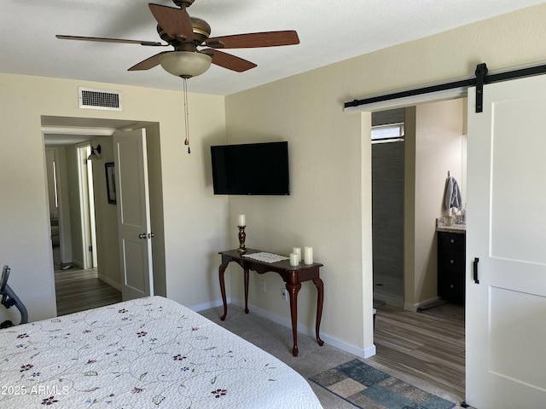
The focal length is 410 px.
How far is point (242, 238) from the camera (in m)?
4.152
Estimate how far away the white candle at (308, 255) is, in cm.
354.7
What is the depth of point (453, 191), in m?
4.559
